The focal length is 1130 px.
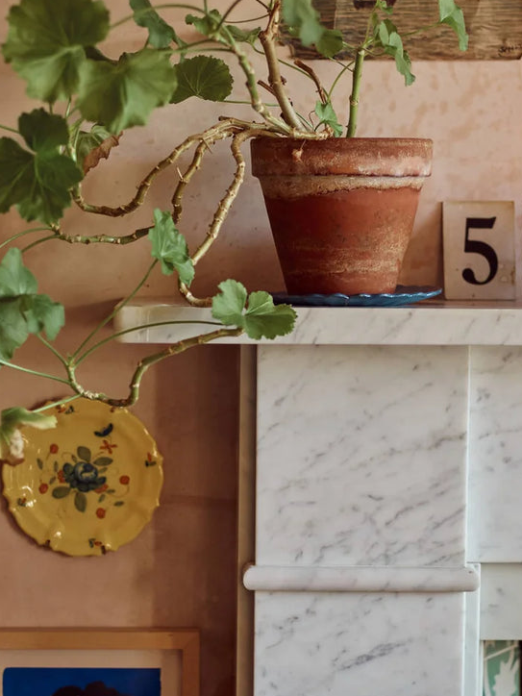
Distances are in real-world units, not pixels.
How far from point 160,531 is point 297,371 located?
24cm

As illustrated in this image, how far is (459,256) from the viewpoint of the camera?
46.5 inches

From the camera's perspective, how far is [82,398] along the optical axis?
116cm

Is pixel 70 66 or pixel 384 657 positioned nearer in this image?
pixel 70 66

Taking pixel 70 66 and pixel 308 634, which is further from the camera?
pixel 308 634

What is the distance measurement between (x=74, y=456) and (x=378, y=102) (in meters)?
0.49

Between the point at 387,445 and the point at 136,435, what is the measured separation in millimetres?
265

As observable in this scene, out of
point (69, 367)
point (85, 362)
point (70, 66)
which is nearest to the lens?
point (70, 66)

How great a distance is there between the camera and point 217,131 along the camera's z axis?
1.05 meters

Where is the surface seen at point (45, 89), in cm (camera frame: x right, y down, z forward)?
(-16, -19, 82)

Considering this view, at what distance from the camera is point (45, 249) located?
1.18 m

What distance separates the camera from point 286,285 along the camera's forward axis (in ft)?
3.57

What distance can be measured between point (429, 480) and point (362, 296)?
199 mm

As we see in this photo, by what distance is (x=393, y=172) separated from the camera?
103 centimetres

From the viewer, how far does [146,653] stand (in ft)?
3.88

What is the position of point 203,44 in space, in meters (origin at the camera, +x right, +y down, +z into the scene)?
(-0.06, -0.31, 1.16)

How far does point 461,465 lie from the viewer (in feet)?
3.59

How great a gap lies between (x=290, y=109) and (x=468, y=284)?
28 centimetres

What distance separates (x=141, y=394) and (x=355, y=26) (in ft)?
1.45

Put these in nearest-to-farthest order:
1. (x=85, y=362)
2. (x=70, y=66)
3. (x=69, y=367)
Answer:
(x=70, y=66), (x=69, y=367), (x=85, y=362)

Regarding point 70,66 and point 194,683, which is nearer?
point 70,66

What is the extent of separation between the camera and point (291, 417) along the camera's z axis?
3.59 feet

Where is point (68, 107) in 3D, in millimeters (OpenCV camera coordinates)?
(-174, -218, 1025)
